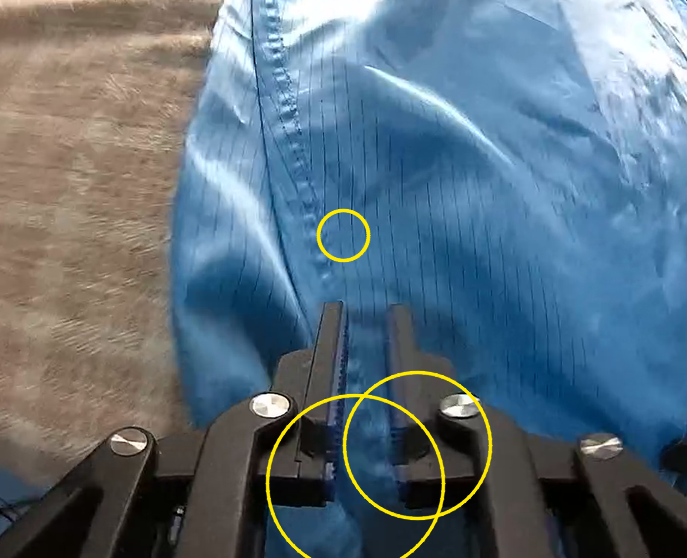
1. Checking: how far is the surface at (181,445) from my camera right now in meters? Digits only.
0.081
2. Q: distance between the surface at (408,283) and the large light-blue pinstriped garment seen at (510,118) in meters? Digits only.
0.116
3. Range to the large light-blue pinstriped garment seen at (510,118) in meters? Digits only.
0.219
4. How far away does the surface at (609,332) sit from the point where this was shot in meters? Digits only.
0.188
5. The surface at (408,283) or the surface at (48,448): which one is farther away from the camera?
surface at (408,283)
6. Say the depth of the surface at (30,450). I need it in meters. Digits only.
0.124
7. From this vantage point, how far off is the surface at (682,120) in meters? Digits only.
0.286
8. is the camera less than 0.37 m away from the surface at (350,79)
yes
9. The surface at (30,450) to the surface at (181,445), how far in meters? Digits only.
0.092
